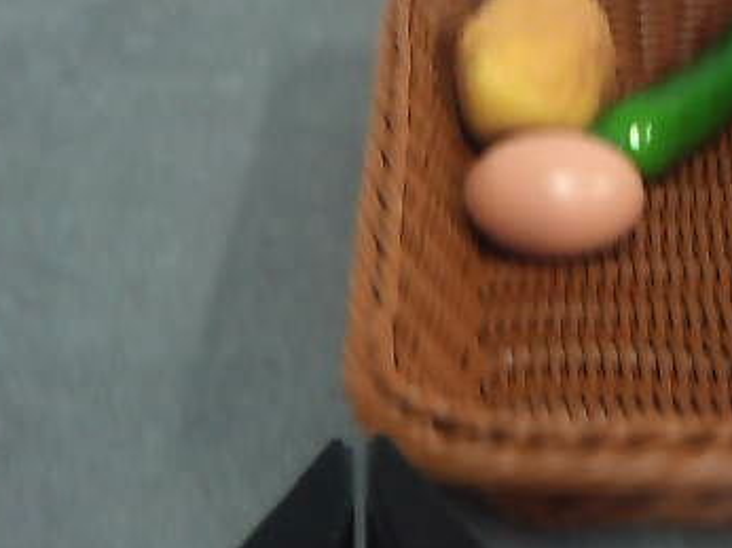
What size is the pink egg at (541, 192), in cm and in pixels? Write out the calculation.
True size ≈ 5.8 cm
Edge pixels: (466, 192), (644, 192)
Size in pixels = 644 - 466 = 178 px
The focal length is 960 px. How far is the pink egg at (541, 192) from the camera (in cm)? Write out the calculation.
Depth = focal length × true size / size in pixels = 960 × 5.8 / 178 = 31.3 cm
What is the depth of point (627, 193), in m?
0.312
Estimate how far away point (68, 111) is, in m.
0.476
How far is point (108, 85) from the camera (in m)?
0.496
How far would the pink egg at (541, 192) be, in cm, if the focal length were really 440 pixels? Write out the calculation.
Depth = focal length × true size / size in pixels = 440 × 5.8 / 178 = 14.3 cm
